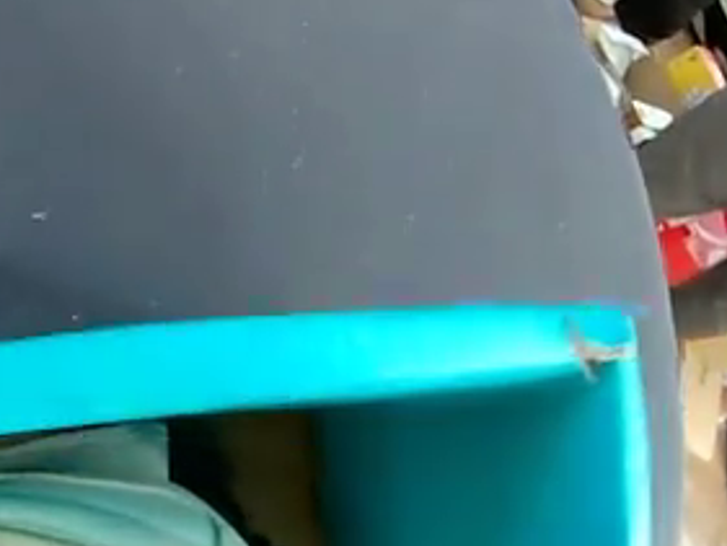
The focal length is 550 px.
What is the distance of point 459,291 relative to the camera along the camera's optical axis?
0.231m

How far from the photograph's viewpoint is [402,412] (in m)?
0.126

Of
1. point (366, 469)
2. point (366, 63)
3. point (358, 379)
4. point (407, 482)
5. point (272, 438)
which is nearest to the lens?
point (358, 379)

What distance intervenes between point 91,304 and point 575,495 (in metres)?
0.161

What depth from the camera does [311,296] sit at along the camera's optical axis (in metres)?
0.204

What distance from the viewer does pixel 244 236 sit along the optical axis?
0.653ft

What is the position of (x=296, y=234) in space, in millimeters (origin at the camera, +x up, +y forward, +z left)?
(15, 208, 25)

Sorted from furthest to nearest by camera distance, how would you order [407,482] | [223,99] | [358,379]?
[223,99] → [407,482] → [358,379]

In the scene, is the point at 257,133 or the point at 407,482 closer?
the point at 407,482

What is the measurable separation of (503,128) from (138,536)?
24.9cm

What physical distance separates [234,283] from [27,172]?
89 millimetres

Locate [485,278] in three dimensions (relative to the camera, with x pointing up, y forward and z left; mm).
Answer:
(0, 239, -54)

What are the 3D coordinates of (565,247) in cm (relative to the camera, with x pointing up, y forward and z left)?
(1.8, 26.5, -10.3)

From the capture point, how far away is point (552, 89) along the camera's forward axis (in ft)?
0.969

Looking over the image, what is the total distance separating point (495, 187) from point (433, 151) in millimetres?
34

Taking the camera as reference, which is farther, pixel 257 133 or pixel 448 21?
pixel 448 21

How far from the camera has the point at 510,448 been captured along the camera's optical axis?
0.289ft

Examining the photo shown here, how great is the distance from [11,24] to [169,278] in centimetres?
13.8

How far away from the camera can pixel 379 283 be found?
0.216 metres

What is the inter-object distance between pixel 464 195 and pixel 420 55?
0.075 m

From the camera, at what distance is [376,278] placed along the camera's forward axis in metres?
0.216

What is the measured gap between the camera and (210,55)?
21.5cm
